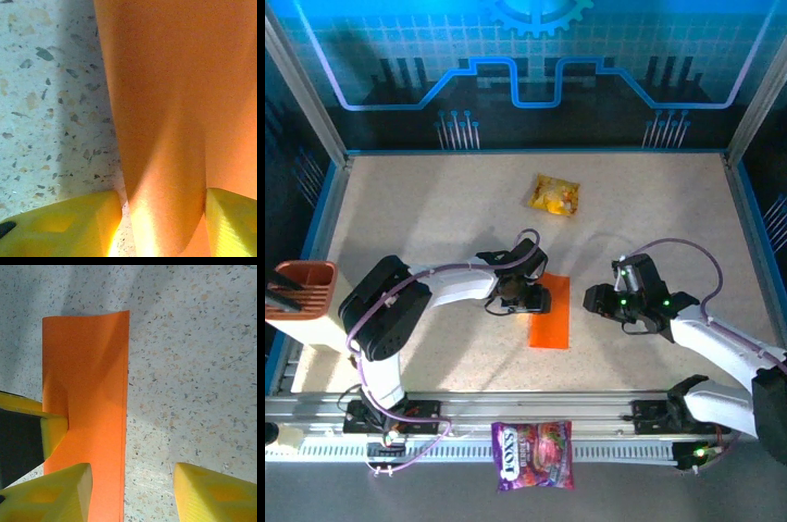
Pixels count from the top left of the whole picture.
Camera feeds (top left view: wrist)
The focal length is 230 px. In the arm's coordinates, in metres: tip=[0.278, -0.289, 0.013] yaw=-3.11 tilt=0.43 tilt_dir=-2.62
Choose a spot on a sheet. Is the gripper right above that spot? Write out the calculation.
Sheet: at (202, 80)
Going straight down, the gripper lands at: (158, 199)
Offset right in the image ≈ 0.019 m
Offset up in the image ≈ 0.047 m
Image right, in the arm's axes = (cos(yaw), sin(yaw)) = (cos(-3.11), sin(-3.11)) = (-1.000, -0.032)
Image up, in the arm's axes = (-sin(yaw), cos(yaw)) = (0.032, -1.000)
Move = offset right · image right + offset up · image up = 0.019 · (-1.000, -0.032) + 0.047 · (0.032, -1.000) = (-0.017, -0.048) m
Target = tip + move = (0.278, -0.289) + (-0.017, -0.048) = (0.261, -0.337) m
Distance to move = √((-0.017)² + (-0.048)²) = 0.051 m
Lined up (within 0.02 m)? 0.051 ≥ 0.02, so no
